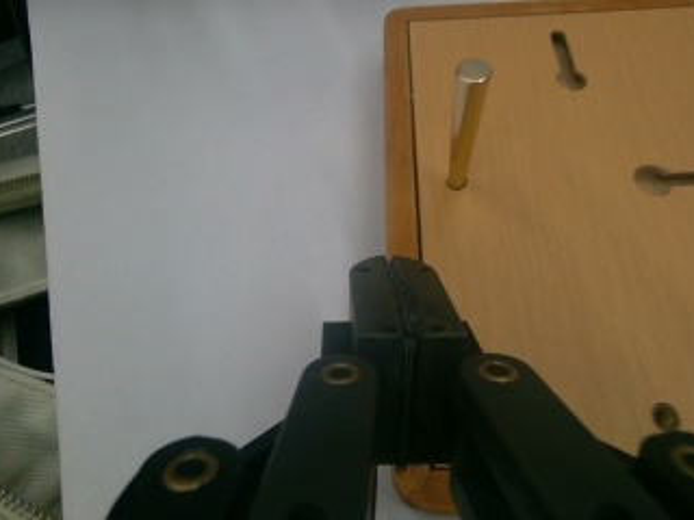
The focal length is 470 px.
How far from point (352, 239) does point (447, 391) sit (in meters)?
0.090

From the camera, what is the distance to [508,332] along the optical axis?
119mm

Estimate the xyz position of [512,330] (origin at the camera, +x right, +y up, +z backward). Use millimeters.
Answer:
(42, -18, -119)

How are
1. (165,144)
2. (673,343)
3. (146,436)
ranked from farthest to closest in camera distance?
(165,144), (146,436), (673,343)

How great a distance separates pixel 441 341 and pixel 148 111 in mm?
173

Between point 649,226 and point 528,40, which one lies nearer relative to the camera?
point 649,226

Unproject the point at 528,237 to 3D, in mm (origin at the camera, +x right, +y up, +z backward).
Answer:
(50, 6, -131)

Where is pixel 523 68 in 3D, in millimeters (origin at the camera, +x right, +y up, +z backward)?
(61, 66, -161)

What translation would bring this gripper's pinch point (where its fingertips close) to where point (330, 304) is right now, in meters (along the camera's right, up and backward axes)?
(-0.014, -0.008, -0.037)

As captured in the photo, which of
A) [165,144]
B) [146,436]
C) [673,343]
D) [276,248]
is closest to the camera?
[673,343]

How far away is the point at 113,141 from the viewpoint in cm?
19.0

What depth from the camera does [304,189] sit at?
0.559 ft

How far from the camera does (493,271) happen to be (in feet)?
0.416

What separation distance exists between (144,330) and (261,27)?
14.7cm

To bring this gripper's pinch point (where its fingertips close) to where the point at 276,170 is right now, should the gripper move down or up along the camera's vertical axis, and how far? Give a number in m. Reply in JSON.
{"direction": "up", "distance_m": 0.040}

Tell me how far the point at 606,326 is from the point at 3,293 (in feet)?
0.700

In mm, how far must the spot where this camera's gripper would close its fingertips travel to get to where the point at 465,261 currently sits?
29

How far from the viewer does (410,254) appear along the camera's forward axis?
0.132 meters

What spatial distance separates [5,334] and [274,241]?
0.392 ft

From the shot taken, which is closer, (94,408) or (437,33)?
(94,408)

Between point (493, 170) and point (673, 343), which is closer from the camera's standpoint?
point (673, 343)

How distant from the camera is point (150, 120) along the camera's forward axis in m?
0.194

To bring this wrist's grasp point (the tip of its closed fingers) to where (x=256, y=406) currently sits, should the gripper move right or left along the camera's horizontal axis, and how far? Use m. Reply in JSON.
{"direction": "left", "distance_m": 0.035}

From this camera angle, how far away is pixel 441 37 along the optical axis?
0.172m

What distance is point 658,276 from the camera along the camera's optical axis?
0.122 m

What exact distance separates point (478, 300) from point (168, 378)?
9.4cm

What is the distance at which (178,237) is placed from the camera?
0.545 feet
